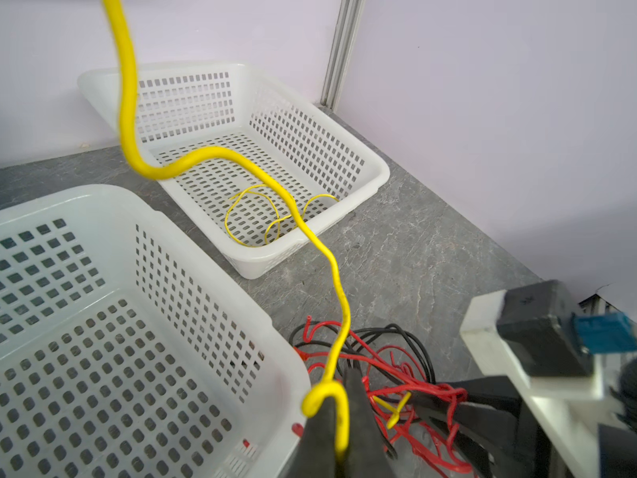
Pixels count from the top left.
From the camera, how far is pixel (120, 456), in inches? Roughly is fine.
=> The depth is 9 in.
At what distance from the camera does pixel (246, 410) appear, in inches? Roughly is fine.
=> I'd say 10 in.
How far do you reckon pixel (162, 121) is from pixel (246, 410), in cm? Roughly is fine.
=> ~40 cm
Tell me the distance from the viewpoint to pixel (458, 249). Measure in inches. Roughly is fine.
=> 18 in from the camera.
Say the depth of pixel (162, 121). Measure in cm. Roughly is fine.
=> It's about 43 cm away.
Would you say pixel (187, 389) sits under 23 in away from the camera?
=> yes
